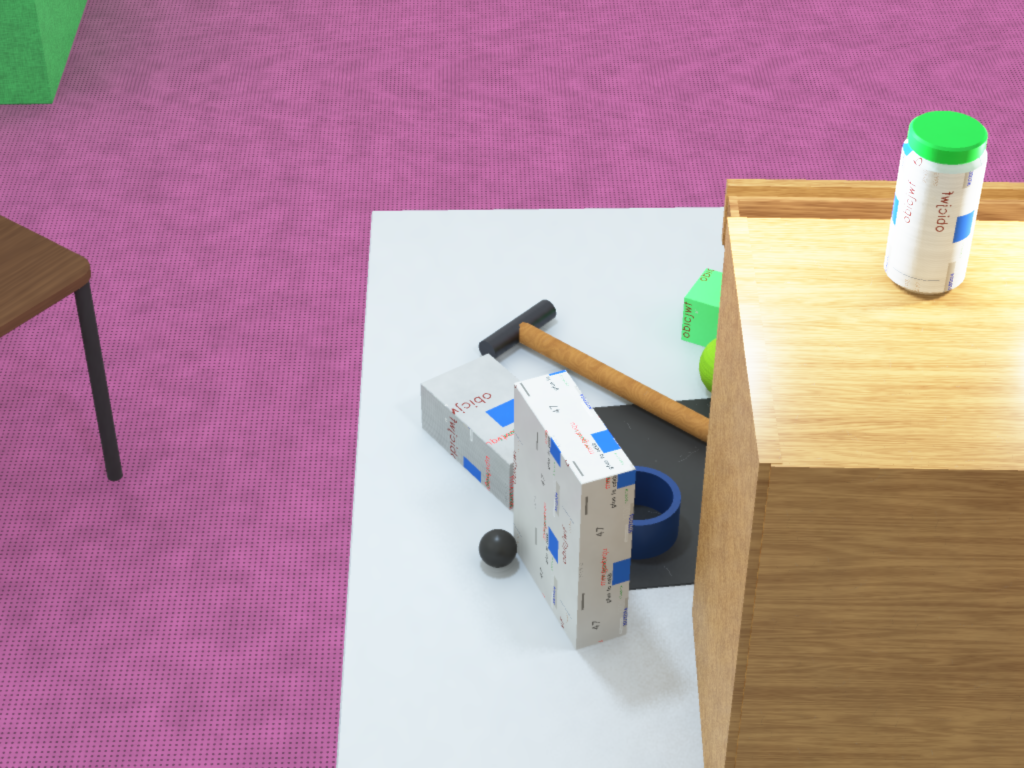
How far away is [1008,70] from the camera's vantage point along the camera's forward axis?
448.6cm

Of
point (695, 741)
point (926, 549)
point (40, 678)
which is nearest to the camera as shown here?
point (926, 549)

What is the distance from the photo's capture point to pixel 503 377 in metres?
2.04

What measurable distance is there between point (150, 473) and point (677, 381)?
4.801 ft

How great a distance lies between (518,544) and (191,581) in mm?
1335

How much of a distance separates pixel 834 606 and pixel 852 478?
5.09 inches

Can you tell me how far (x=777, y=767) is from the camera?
1.51 m

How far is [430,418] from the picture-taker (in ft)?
6.72

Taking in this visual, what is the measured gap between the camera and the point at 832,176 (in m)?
4.11

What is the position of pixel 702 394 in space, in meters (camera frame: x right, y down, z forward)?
(0.219, 0.012, 2.124)

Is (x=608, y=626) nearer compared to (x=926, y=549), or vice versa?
(x=926, y=549)

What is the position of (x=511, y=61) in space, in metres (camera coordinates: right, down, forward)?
(-0.001, -0.789, 4.515)

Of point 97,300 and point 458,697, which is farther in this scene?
point 97,300

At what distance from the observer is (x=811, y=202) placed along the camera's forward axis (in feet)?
5.91

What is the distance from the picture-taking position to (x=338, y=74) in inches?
175.69

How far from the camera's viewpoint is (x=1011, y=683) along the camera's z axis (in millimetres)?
1444

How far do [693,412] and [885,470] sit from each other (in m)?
0.75

